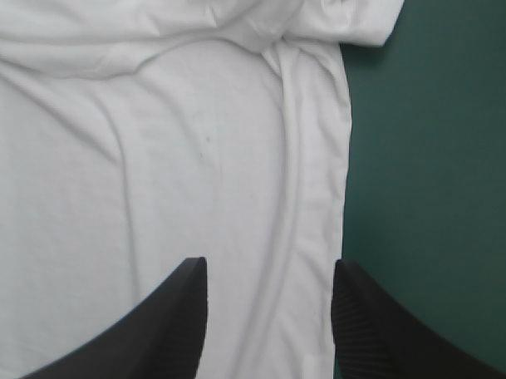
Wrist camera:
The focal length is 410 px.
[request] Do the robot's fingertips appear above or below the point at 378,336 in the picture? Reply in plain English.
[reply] In the picture, the robot's fingertips are above the point at 378,336.
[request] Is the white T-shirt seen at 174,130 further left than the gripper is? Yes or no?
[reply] Yes
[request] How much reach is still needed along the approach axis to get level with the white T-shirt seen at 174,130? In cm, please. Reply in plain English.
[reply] Measured along the approach axis, the fingertips are short of the white T-shirt seen at 174,130 by 24.4 centimeters.
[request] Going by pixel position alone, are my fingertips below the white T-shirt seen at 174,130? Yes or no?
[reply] Yes.
